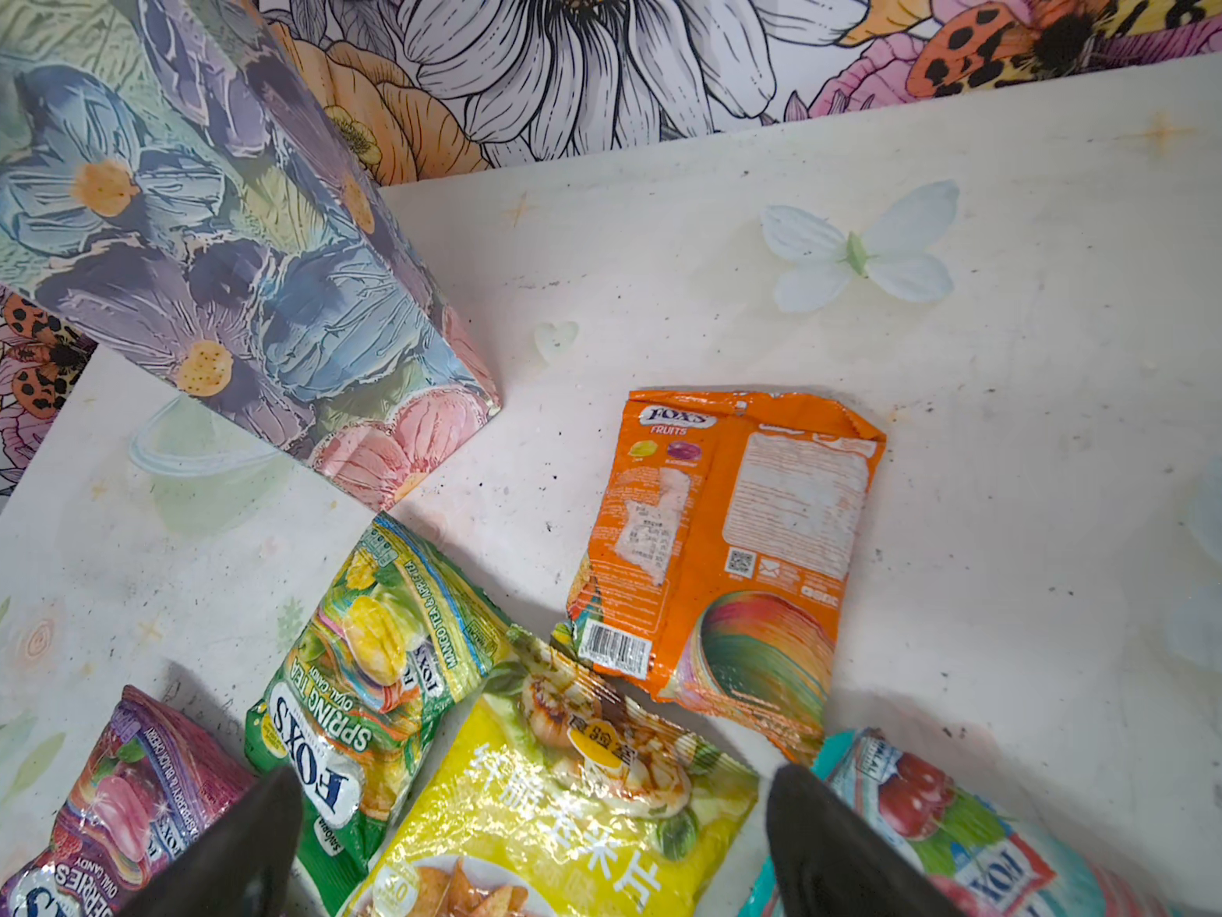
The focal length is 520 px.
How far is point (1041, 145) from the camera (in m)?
0.294
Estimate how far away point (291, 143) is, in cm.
20.6
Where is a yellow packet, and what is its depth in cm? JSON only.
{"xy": [577, 816], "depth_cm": 22.3}
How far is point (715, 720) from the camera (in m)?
0.246
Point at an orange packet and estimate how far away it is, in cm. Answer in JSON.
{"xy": [708, 589], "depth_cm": 23.7}
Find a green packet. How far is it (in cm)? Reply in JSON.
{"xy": [401, 641], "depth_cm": 28.3}
